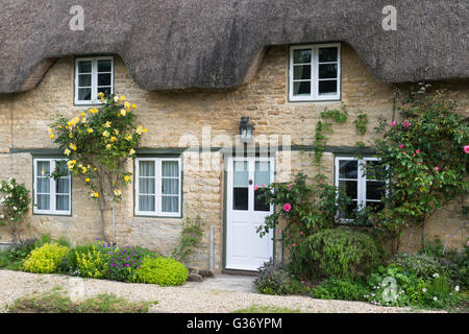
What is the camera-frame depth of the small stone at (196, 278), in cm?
887.5
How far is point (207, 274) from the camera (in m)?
9.164
